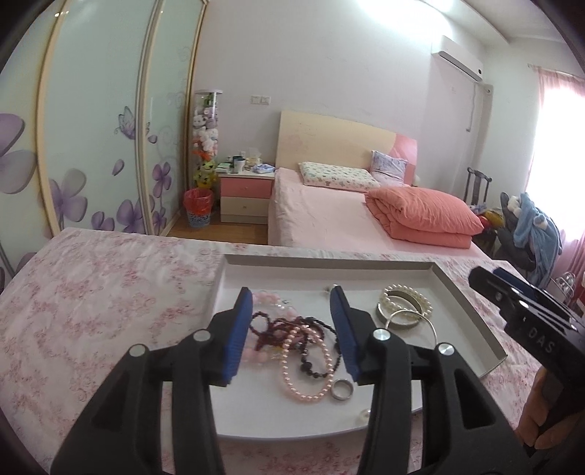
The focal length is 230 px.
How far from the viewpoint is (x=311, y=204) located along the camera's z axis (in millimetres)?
1372

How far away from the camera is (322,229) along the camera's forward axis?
111.7 centimetres

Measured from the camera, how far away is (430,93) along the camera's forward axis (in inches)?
69.80

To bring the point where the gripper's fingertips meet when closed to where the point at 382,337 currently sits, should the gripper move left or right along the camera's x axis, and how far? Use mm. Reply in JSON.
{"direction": "right", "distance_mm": 33}

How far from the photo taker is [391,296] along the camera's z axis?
278mm

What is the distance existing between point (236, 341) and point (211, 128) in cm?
198.6

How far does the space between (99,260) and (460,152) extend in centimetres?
332.0

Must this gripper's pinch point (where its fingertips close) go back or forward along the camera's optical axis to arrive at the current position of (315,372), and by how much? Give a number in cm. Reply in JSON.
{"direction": "forward", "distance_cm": 4.2}

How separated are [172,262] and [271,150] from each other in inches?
75.94

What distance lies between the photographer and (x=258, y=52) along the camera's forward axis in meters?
1.512

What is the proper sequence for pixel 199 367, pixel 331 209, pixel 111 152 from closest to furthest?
pixel 199 367 < pixel 111 152 < pixel 331 209

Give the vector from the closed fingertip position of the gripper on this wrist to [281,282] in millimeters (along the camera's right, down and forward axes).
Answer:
(-13, 20, 145)

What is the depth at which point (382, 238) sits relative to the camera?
1128mm

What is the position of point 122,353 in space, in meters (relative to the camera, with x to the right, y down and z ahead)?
(-0.164, 0.112, 0.150)

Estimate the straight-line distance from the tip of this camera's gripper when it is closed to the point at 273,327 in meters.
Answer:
0.087

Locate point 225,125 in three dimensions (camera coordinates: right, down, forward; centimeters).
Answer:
(-61.9, -104.7, 184.0)

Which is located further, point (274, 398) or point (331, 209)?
point (331, 209)

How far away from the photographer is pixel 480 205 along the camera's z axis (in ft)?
5.887

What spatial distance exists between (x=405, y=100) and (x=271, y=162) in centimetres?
159.6

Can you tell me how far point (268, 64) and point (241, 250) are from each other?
2036 mm

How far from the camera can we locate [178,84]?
135.3 cm

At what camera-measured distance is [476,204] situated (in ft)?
6.339

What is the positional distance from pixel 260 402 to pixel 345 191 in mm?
1722

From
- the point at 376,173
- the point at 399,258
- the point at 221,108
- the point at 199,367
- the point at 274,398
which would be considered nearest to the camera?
the point at 199,367

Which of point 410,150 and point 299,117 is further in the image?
point 410,150

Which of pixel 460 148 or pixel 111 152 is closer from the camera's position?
pixel 111 152

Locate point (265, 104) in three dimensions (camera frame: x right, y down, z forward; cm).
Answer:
(-23.8, -122.7, 178.5)
